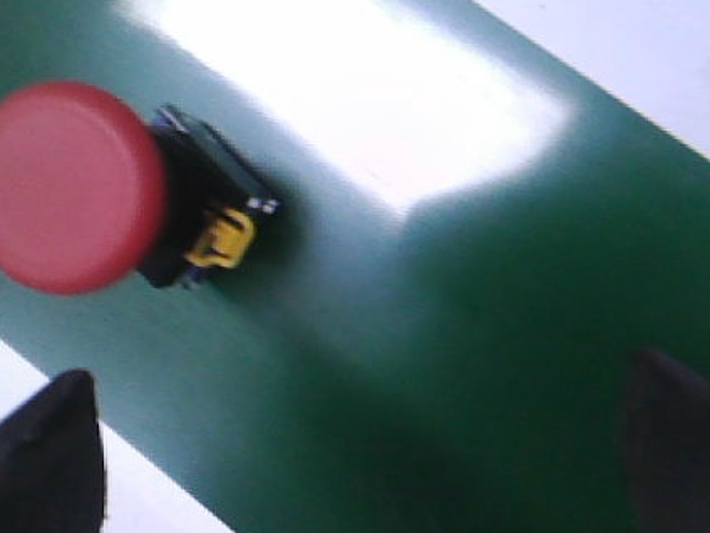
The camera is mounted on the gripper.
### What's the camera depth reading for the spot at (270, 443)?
8.5 in

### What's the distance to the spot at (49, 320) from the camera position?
8.7 in

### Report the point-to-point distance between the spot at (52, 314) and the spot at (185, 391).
1.6 in

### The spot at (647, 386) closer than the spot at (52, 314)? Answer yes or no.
yes

